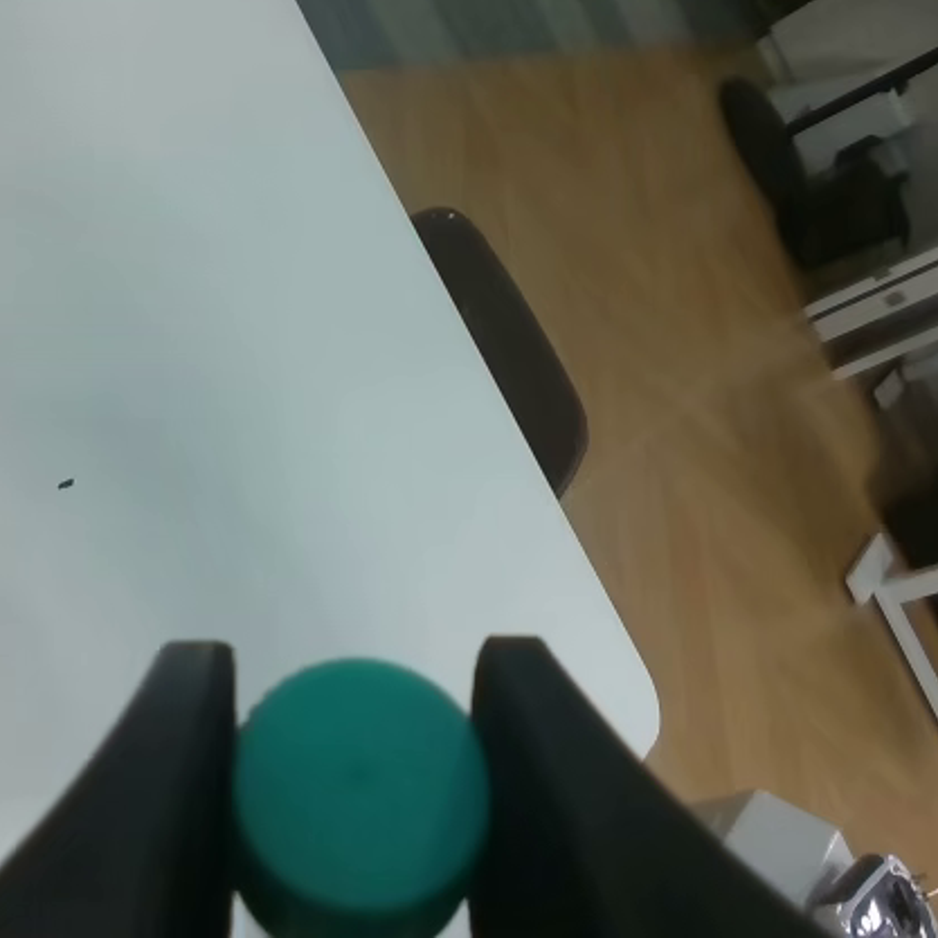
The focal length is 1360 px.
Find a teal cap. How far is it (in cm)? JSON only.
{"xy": [361, 779], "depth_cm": 10.5}
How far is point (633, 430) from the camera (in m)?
2.586
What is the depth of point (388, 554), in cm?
54.5
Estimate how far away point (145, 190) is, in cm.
52.7
